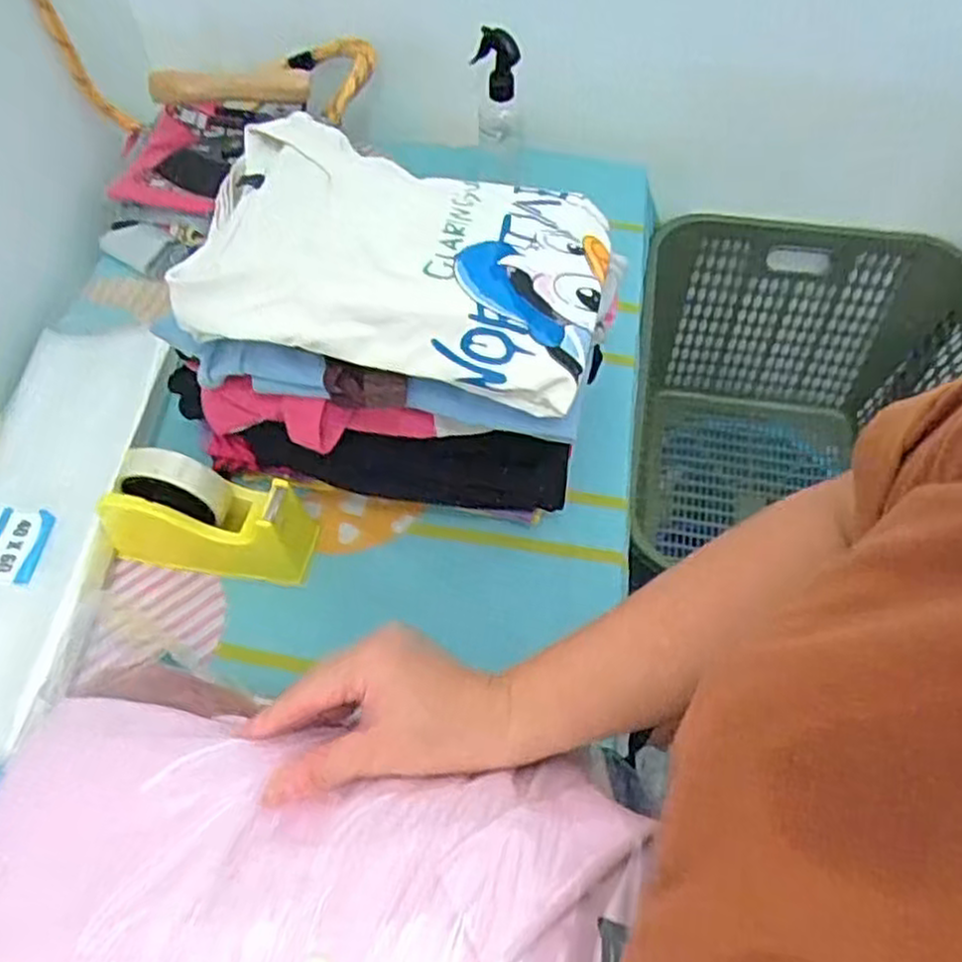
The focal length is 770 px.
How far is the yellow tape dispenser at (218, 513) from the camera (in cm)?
61.3
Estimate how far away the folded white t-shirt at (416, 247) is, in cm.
58.2
